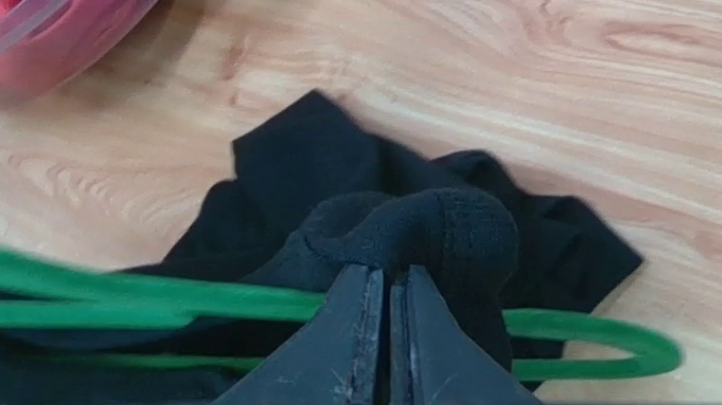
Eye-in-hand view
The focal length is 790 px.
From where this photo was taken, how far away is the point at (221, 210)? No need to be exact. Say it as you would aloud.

Four hundred thirty-seven millimetres.

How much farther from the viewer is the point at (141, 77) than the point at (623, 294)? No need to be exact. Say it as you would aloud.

One hundred eighty millimetres.

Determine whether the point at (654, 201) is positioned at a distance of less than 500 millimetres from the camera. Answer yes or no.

Yes.

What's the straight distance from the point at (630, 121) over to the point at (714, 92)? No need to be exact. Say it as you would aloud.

Forty-three millimetres.

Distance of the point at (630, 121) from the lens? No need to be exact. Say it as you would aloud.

Four hundred millimetres.

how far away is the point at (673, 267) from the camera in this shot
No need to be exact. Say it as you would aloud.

Three hundred sixty-six millimetres.

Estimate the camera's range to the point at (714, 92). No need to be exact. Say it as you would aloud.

Three hundred eighty-eight millimetres.

